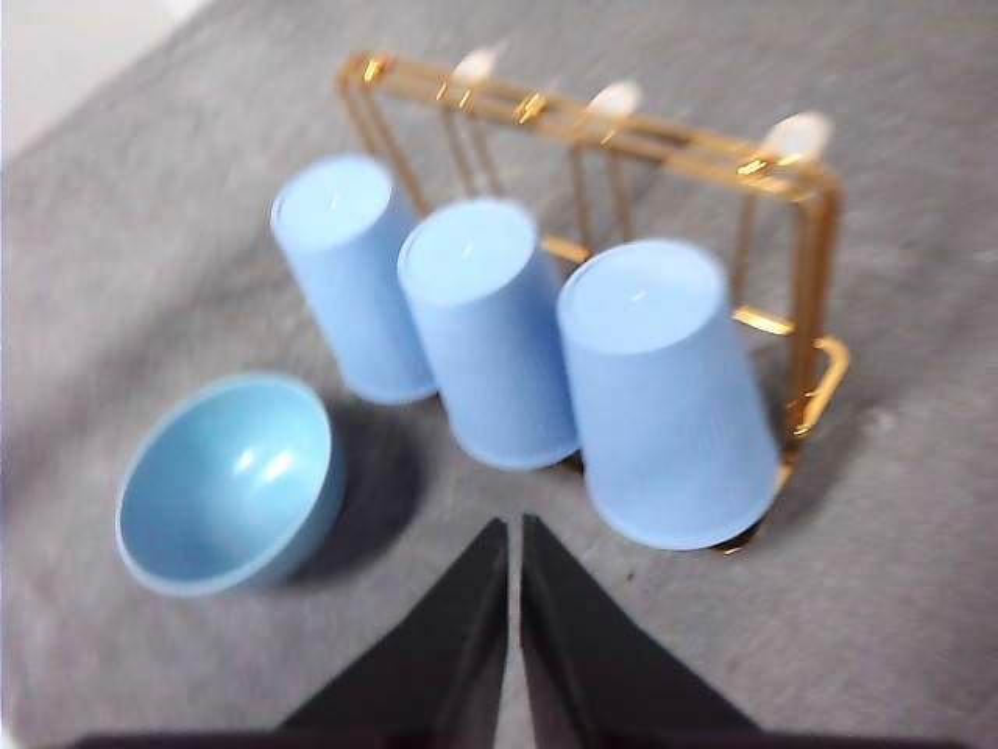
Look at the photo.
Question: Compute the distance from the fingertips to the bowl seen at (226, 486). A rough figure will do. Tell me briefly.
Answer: Looks like 33 centimetres.

